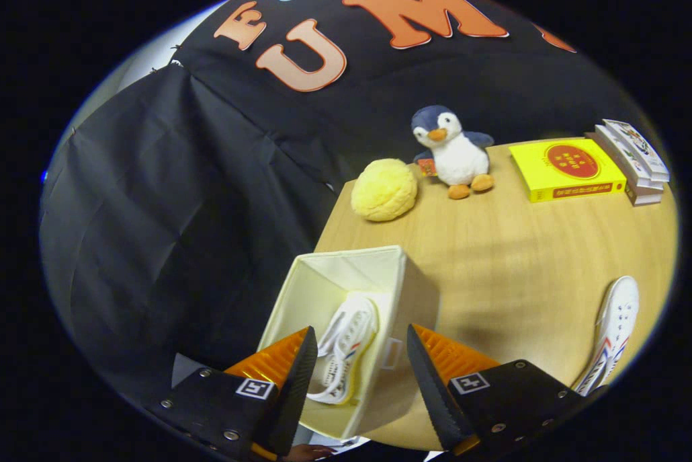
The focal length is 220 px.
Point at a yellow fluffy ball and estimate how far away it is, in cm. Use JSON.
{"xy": [383, 189], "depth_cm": 43.5}
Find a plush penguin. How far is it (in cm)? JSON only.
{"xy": [454, 154], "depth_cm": 37.2}
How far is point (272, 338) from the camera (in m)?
0.283
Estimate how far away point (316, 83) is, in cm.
55.0
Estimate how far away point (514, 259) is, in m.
0.288
